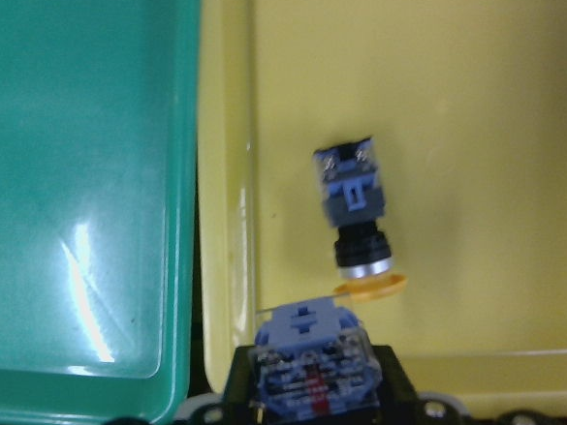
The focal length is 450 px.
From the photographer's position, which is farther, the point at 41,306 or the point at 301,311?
the point at 41,306

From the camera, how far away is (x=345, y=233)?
23.4cm

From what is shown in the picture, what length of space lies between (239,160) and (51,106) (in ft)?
0.37

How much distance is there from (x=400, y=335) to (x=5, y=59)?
0.28m

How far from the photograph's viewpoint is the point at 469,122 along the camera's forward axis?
0.25 m

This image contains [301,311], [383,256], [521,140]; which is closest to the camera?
[301,311]

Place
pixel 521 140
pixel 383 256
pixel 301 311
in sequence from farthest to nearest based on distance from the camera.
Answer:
pixel 521 140 → pixel 383 256 → pixel 301 311

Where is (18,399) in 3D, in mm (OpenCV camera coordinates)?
(-155, 110, 262)

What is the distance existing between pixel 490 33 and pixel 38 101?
0.840 feet

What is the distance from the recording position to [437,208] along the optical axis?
0.844 feet

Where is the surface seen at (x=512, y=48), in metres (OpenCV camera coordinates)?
(0.126, -0.090, 0.248)

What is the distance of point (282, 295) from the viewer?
0.864ft

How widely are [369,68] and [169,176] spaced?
0.13 m

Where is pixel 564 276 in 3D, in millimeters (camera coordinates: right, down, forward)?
(162, 37, 261)

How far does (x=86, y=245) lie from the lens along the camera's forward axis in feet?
0.87

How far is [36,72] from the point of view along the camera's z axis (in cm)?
25.3

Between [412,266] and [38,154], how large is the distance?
225mm

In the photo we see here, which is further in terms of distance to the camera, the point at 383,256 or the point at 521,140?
the point at 521,140

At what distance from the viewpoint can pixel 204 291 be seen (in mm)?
244

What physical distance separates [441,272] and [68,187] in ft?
0.73

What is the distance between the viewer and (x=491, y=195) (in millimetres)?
256

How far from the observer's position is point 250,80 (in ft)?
0.82

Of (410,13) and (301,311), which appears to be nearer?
(301,311)
